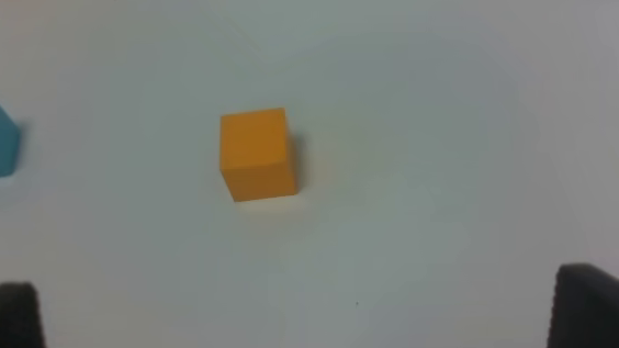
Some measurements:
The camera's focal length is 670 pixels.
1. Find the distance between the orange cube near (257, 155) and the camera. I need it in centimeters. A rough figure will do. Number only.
33
